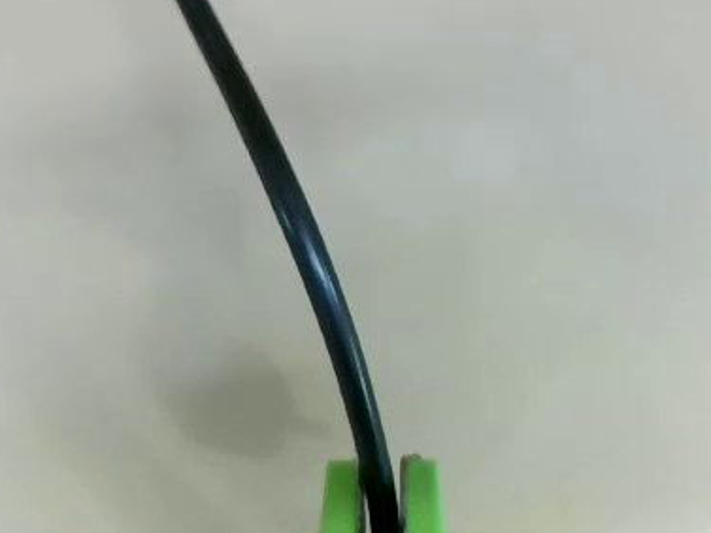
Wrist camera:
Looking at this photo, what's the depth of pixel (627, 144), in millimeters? Pixel (627, 144) sits about 220 mm away.
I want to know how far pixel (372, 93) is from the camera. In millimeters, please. 208 mm.
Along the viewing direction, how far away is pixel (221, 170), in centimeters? Maybe 20.9 cm.
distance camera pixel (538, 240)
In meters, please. 0.224 m, roughly.
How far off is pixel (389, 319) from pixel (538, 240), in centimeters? Just about 5.7 cm.
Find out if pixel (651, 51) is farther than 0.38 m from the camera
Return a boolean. False
